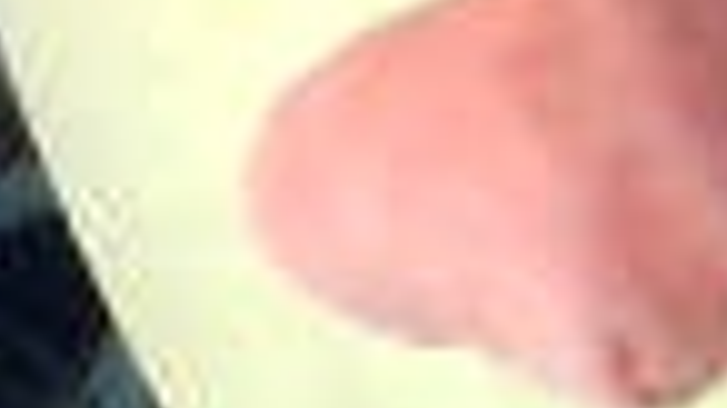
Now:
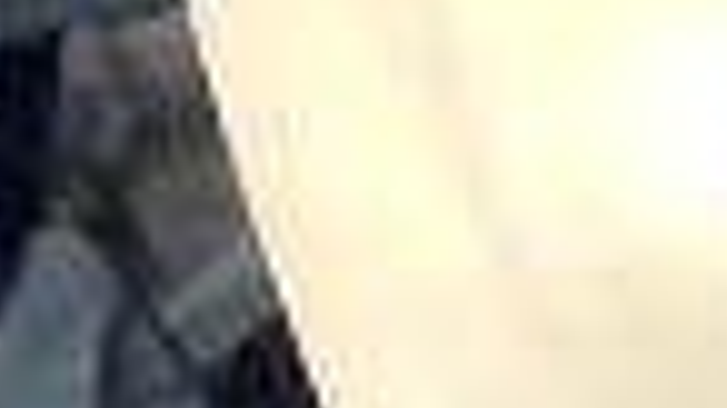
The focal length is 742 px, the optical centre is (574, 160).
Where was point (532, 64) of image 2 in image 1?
out of view
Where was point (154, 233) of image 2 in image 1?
hidden
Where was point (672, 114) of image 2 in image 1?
out of view
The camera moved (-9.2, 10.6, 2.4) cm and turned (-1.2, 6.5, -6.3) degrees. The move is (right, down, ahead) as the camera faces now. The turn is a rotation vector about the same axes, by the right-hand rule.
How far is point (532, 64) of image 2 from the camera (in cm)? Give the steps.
In image 1: out of view, so can't triangulate
Depth by eye ~ 18.3 cm
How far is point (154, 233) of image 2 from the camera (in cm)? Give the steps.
In image 1: hidden, so can't triangulate
Depth by eye ~ 147.1 cm
